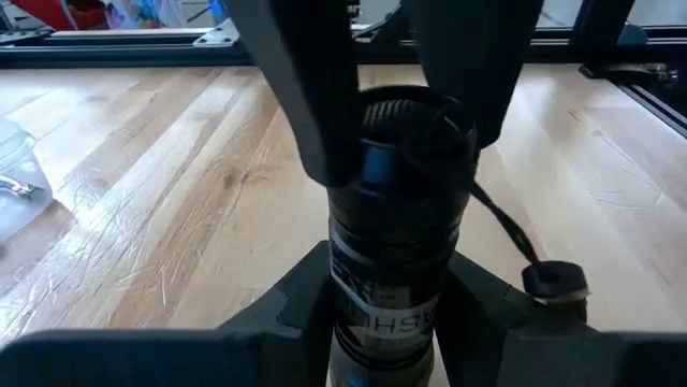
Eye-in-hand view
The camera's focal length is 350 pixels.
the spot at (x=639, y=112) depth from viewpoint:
27.1 centimetres
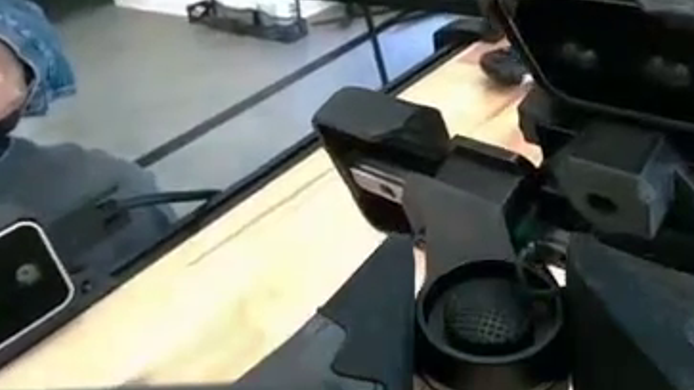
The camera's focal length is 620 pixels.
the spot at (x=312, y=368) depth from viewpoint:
6.4 centimetres
